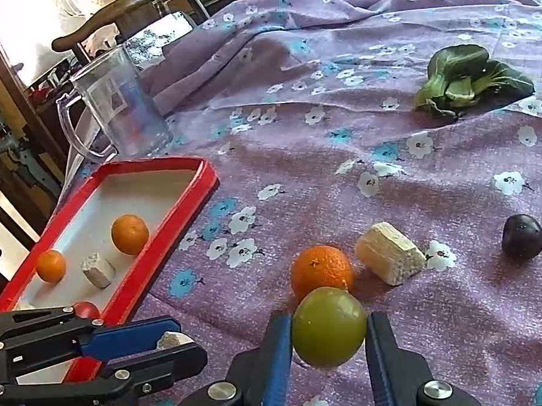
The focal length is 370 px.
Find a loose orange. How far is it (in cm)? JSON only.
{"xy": [321, 272], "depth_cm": 19.8}
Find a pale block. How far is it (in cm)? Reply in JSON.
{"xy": [391, 260], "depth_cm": 19.8}
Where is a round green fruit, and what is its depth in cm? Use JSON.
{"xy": [329, 334], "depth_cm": 11.4}
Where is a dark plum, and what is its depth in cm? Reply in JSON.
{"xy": [523, 236], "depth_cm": 18.7}
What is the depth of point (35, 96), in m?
1.009
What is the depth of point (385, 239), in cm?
20.5
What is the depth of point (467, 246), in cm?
21.6
